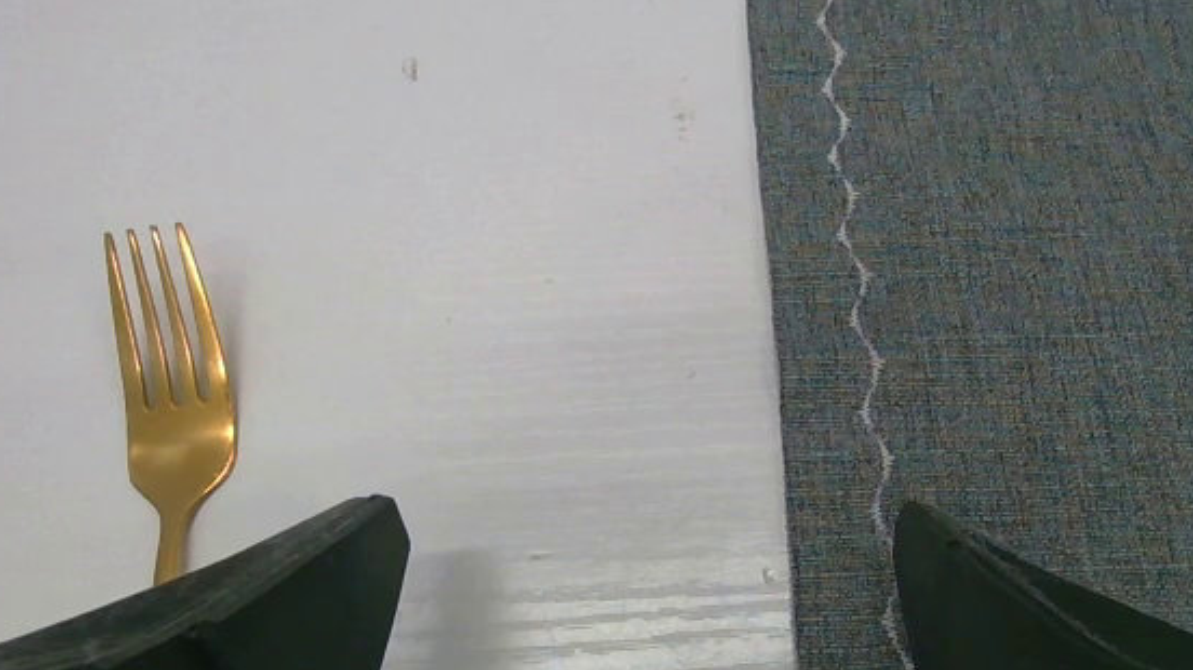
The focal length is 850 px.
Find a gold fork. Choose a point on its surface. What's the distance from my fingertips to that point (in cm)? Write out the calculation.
Where the fingertips would meet: at (644, 513), depth ~ 15.0 cm
Gold fork: at (171, 403), depth ~ 18.9 cm
Forward = object depth - fingertip depth = 18.9 - 15.0 = 3.9 cm
Right of the fingertips ~ -10.8 cm
Down from the fingertips ~ -2.0 cm
Straight-line distance = sqrt(forward**2 + right**2 + down**2) = sqrt(3.9**2 + (-10.8)**2 + (-2.0)**2) = 11.7 cm
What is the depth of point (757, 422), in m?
0.189
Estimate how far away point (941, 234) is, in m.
0.203
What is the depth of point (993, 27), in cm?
22.5
